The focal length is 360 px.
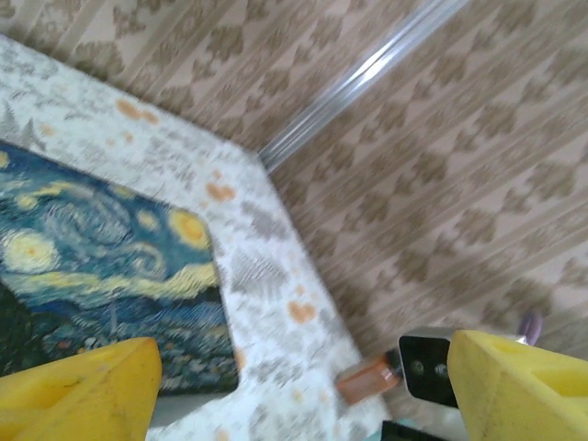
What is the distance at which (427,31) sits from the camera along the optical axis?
725 mm

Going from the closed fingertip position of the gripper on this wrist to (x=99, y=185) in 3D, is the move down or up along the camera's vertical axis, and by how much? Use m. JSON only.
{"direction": "up", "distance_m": 0.064}

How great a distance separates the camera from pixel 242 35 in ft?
1.956

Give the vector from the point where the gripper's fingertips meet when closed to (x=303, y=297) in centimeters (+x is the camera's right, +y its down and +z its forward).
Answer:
(0.9, 9.8, 53.2)

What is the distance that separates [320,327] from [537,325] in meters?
0.346

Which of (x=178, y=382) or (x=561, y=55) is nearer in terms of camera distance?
(x=178, y=382)

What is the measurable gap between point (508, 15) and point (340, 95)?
0.340m

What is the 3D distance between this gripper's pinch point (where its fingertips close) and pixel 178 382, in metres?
0.185

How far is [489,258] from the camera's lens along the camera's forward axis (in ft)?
2.014

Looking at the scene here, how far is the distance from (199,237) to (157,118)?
33.8 centimetres

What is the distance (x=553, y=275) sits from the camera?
1.849 feet

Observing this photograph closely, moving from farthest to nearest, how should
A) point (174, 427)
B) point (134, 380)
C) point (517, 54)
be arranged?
point (517, 54), point (174, 427), point (134, 380)

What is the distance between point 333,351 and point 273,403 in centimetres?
19.4

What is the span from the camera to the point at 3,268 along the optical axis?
20.0 centimetres

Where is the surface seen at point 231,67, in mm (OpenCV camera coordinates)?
(-117, -276, 640)

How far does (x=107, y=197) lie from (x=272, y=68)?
0.489 metres

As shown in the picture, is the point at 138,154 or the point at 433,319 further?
the point at 433,319

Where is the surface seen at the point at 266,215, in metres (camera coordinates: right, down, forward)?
(-0.059, -0.011, 0.702)

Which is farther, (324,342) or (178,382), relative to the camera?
(324,342)

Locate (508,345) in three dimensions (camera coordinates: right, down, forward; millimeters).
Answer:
(48, 29, 81)

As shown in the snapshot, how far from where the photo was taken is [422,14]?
0.712 meters

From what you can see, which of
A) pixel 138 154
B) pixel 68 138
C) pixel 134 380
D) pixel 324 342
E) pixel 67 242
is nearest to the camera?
pixel 134 380

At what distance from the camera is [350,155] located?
78.4 cm

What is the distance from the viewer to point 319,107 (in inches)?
31.92

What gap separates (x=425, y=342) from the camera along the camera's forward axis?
0.219 meters

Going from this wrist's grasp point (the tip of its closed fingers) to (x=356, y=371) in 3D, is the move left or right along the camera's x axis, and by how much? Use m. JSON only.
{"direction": "right", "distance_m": 0.086}

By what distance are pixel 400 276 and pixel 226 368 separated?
481 millimetres
